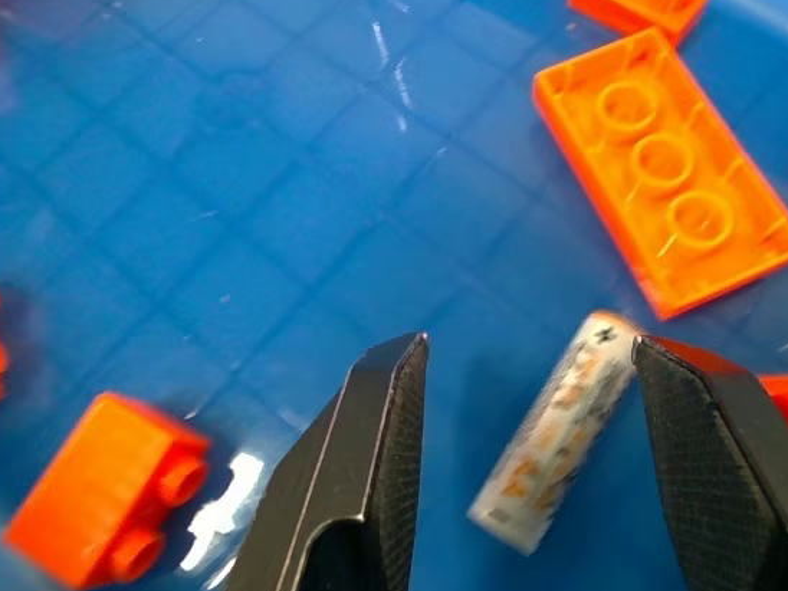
the battery at <524, 492> real-world length ... 48 millimeters
the battery at <524, 492> width estimate ... 13 millimeters
the battery at <524, 492> distance to camera ... 103 millimeters
